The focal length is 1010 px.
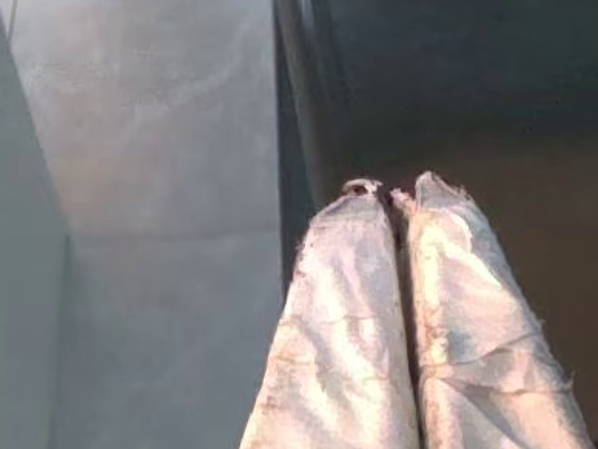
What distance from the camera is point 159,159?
3.503 feet

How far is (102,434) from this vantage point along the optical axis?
84.3cm

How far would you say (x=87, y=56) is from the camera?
117.8 cm

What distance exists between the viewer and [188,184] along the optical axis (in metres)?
1.043

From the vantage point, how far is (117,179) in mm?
1048
